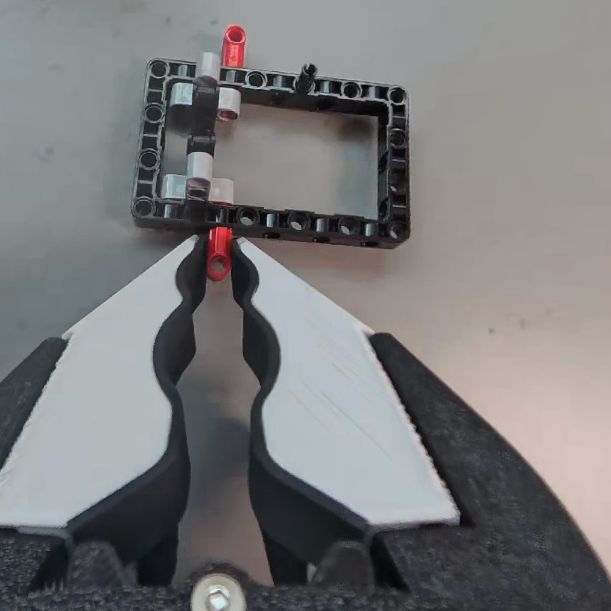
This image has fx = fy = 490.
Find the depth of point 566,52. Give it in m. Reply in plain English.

I'd say 0.211 meters.

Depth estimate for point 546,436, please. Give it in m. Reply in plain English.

About 0.185 meters.

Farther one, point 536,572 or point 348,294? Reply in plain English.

Point 348,294, it's more distant.

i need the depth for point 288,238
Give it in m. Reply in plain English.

About 0.161 meters.

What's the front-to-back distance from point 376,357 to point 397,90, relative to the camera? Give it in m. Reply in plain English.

Roughly 0.076 meters farther from the camera.

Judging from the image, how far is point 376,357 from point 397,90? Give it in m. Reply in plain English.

About 0.113 meters apart.

